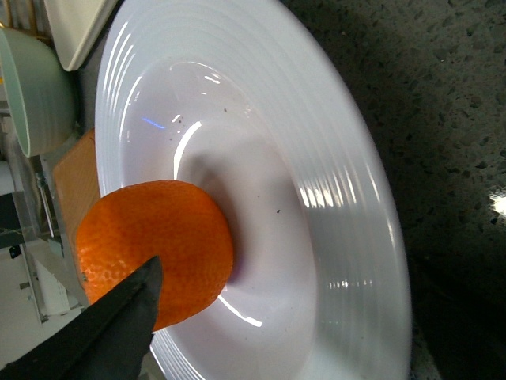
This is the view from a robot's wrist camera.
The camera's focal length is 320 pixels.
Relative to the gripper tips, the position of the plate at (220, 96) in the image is higher.
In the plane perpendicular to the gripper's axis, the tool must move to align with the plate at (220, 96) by 23 mm to the left and 38 mm up.
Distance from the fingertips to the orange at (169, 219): 59 mm.
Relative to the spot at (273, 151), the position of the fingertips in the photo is lower.
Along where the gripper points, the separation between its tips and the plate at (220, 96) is 64 mm.
